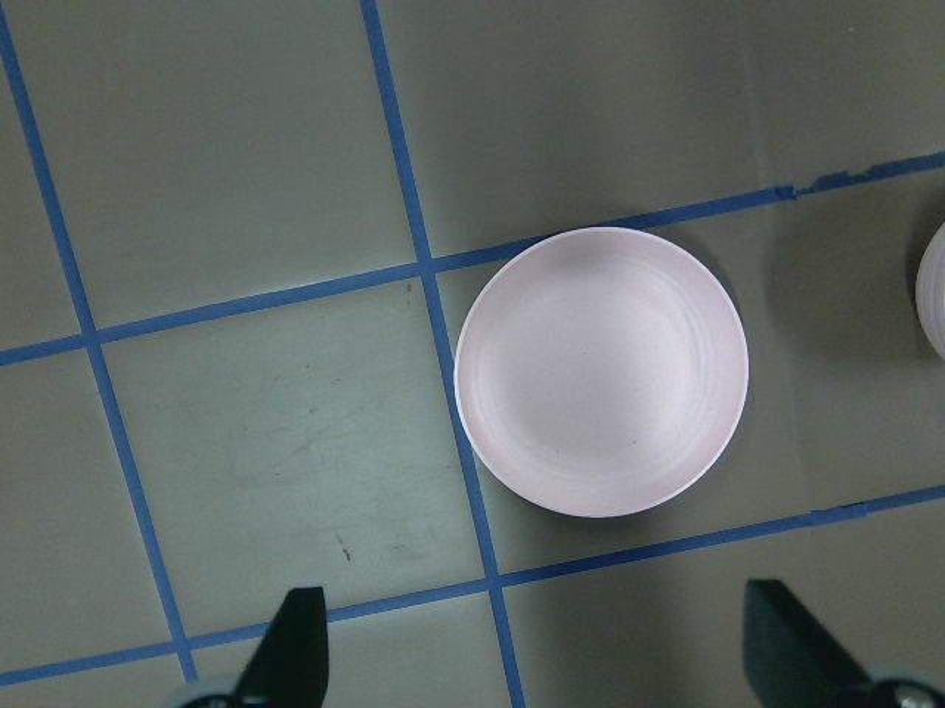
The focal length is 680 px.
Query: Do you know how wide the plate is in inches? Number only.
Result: 7.8
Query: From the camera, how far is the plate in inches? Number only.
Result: 19.2
